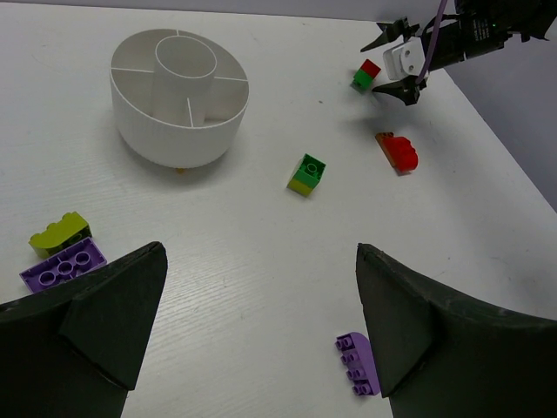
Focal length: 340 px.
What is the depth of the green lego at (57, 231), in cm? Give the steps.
Physical size ≈ 2.5 cm
Endpoints: (53, 223), (65, 247)
Size in pixels = √((65 − 53)² + (247 − 223)²) = 27 px
Depth = focal length × physical size ÷ size in pixels = 340 × 2.5 ÷ 27 = 31.5 cm
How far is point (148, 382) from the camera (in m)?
0.309
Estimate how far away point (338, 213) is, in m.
0.473
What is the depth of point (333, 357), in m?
0.377
